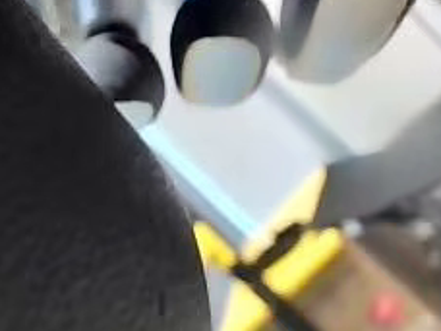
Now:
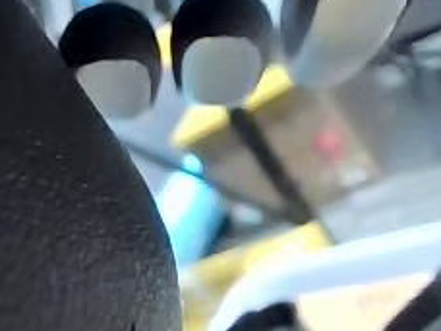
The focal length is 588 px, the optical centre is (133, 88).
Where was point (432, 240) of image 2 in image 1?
out of view
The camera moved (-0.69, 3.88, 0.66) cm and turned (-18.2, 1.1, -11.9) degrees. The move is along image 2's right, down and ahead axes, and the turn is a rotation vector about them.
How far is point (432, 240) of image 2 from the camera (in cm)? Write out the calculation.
Same point in image 1: out of view, so can't triangulate
Depth by eye ≈ 50.6 cm
